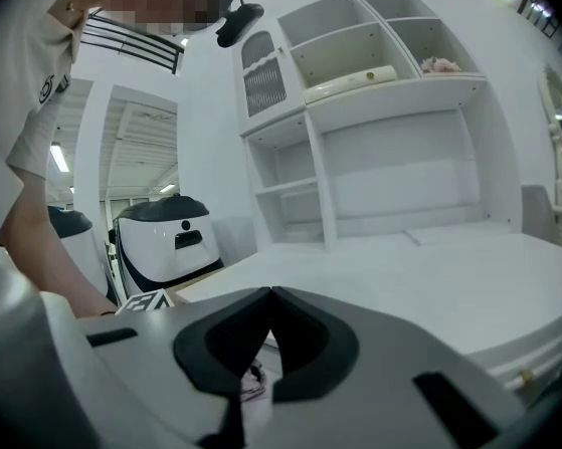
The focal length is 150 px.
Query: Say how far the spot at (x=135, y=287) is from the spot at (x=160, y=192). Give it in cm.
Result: Approx. 627.5 centimetres.
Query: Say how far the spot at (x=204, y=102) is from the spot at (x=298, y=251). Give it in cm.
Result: Approx. 142.8 centimetres.
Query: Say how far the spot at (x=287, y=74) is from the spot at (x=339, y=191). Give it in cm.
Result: Approx. 52.9 centimetres.
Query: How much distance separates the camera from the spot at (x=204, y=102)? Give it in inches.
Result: Approx. 39.0 inches.
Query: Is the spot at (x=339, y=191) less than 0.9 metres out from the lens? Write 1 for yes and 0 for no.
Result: 1
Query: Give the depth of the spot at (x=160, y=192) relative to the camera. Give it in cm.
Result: Approx. 495.1 centimetres.
